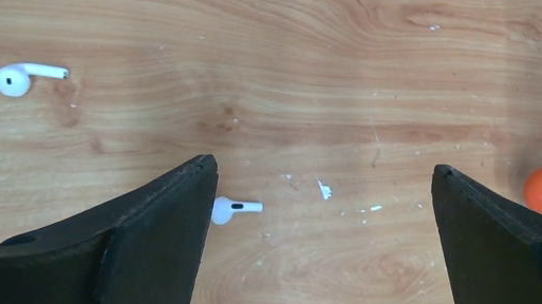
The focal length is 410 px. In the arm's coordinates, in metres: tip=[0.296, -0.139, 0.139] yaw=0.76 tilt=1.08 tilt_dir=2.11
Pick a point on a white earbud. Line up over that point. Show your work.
White earbud: at (13, 78)
Spot straight below the gripper: (248, 176)
Offset right in the image ≈ -0.129 m
Offset up in the image ≈ 0.047 m
Image right, in the arm's axes = (cos(yaw), sin(yaw)) = (cos(0.76), sin(0.76)) = (0.725, 0.689)
Image up, in the arm's axes = (-sin(yaw), cos(yaw)) = (-0.689, 0.725)
Move = offset right * image right + offset up * image up = -0.129 * (0.725, 0.689) + 0.047 * (-0.689, 0.725) = (-0.126, -0.055) m
New position = tip + move = (0.296, -0.139) + (-0.126, -0.055) = (0.170, -0.194) m
Length of the move = sqrt((-0.126)^2 + (-0.055)^2) = 0.137 m
Lined up before the move (within 0.02 m)? 0.137 >= 0.02, so no
